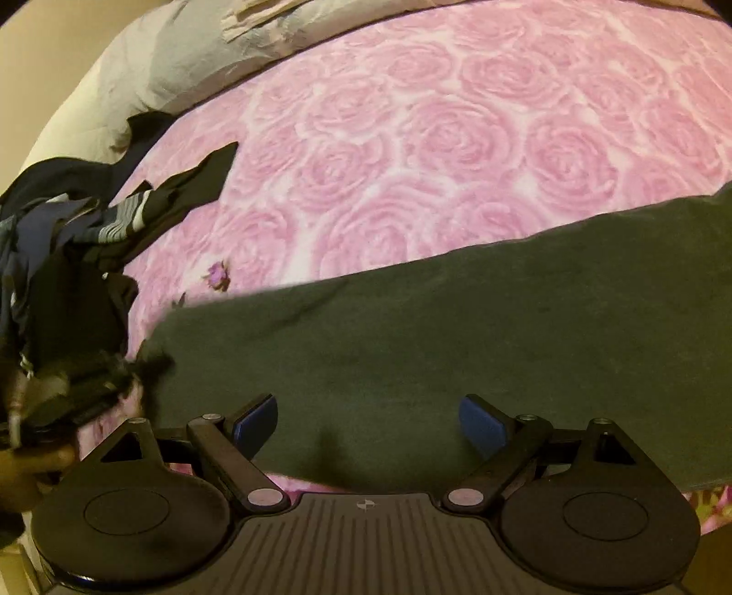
What distance is there between point <160, 258> and point <622, 283> in cm?
Answer: 58.4 centimeters
Depth comparison between point <370, 475> and point <321, 235>: which is farther?
Answer: Point <321, 235>
Which is more close to camera, point <589, 98> or point <622, 283>?
Answer: Point <622, 283>
does point <616, 97> exceed 12 centimeters in distance from the camera
Answer: Yes
How far back from the lens is point <382, 374> in cm?
Answer: 26.8 centimeters
How far from point <370, 475> is point <382, 374> in cm?
Answer: 8.2 centimeters
